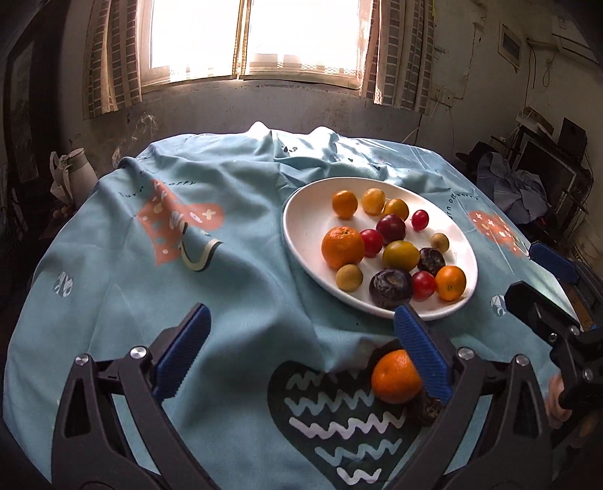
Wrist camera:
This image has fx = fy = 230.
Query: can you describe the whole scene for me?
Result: a plate of small round fruit in orange, yellow, red and dark purple sits on a cloth-covered surface, with another orange fruit lying off the plate near the gripper. behind it there's a bright window with patterned curtains and a worn, plain wall. the sides of the room look dim and a bit cluttered.
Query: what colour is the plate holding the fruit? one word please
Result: white
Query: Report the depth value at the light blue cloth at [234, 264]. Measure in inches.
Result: 8.0
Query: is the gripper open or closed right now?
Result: it's open
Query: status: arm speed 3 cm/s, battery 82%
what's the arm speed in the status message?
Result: 3 cm/s
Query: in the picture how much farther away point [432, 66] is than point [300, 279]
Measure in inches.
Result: 17.6
